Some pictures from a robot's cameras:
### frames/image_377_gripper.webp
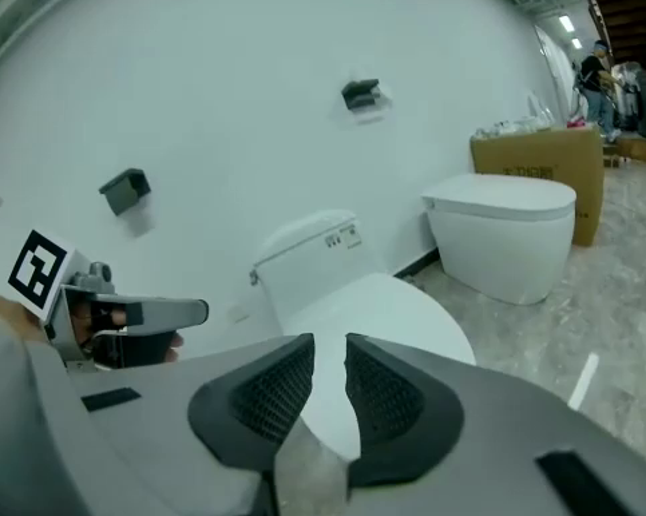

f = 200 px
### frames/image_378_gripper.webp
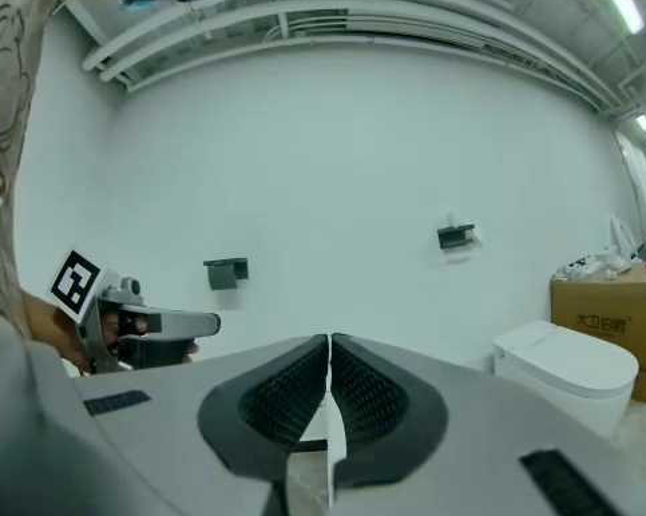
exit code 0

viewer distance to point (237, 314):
94.3 cm
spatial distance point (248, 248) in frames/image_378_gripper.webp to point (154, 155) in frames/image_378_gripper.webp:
91.9 cm
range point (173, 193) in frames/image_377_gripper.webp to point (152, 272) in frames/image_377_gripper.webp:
37.2 cm
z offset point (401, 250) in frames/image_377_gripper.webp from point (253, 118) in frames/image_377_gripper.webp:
41.9 cm
